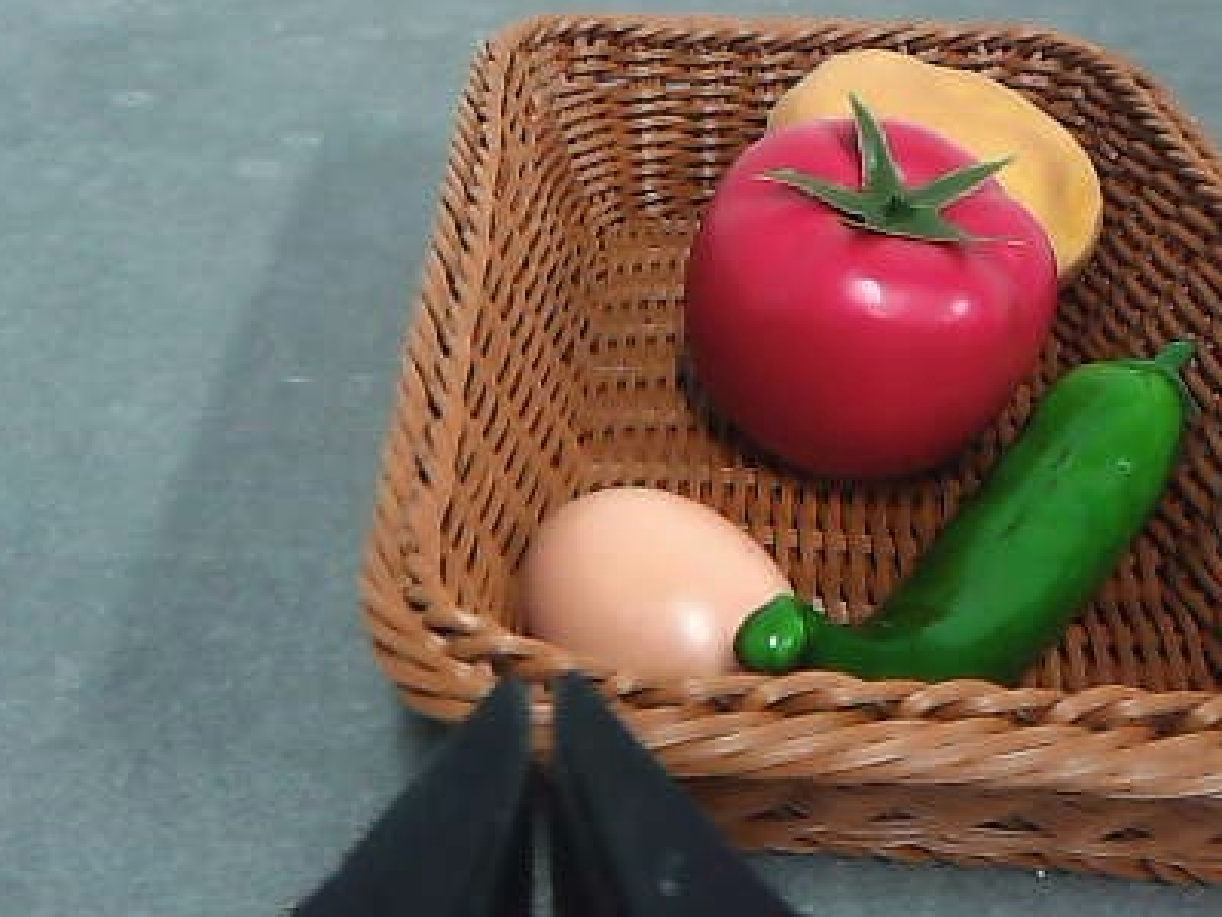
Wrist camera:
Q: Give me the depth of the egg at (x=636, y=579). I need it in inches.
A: about 9.6 inches
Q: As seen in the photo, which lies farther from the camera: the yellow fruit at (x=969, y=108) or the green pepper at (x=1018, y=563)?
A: the yellow fruit
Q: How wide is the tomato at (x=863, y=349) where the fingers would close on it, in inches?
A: about 3.0 inches
